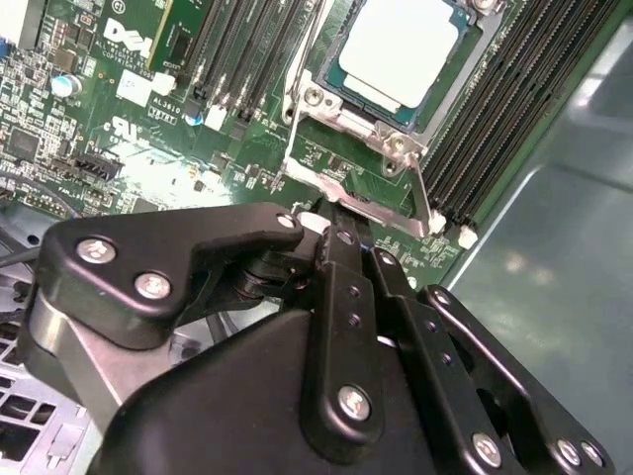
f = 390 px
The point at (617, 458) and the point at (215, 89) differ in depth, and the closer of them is the point at (617, 458).
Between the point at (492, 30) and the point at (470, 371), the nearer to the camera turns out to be the point at (470, 371).
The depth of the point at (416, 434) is 7 centimeters.
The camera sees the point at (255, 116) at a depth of 18 centimeters.
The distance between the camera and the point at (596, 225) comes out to 16 centimeters.
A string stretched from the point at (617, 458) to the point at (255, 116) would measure 18 centimeters.
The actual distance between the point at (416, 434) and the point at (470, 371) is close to 4 centimeters.
